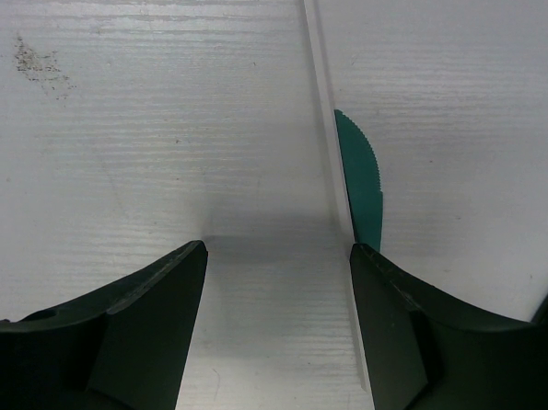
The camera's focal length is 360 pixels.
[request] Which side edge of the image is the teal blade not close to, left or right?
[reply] left
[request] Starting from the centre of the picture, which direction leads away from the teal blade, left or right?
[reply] left
